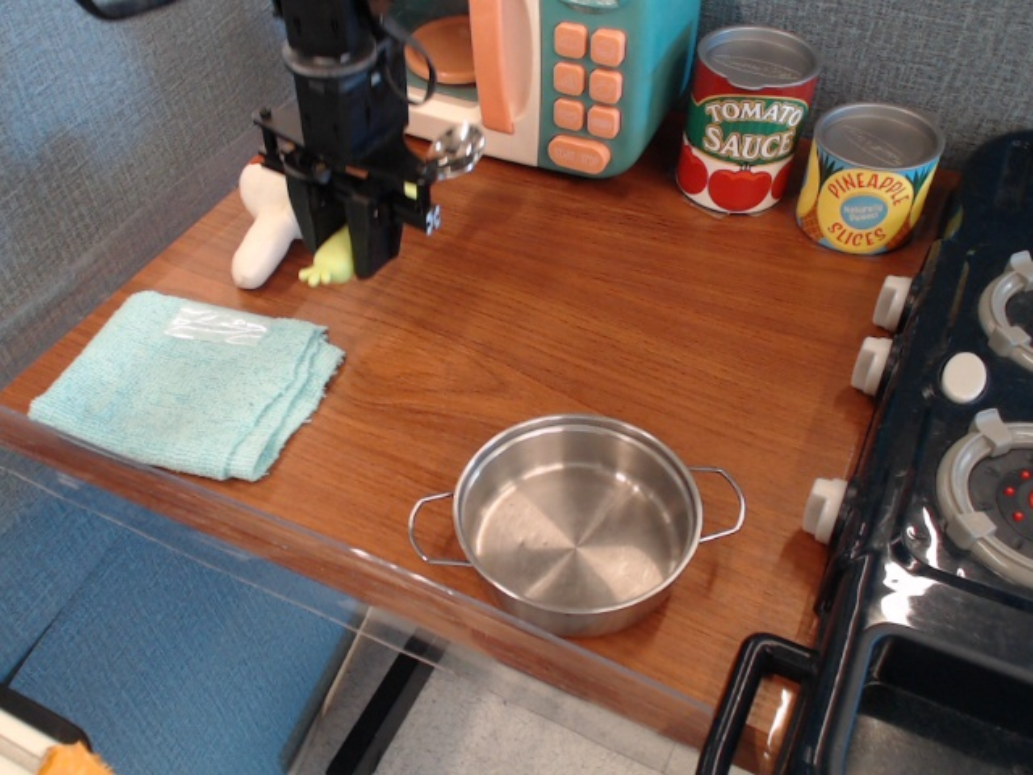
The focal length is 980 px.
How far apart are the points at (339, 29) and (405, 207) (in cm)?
8.3
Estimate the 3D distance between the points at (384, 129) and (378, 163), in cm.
2.4
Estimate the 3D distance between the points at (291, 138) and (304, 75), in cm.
5.0
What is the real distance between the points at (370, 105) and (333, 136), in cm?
2.2
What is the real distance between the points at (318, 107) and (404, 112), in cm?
4.8
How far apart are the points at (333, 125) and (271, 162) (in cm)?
6.3
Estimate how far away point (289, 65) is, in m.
0.414
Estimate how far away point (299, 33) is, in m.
0.408
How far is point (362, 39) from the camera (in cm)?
42.2
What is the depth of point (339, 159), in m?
0.445
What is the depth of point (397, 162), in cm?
44.4
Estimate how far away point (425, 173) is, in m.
0.437
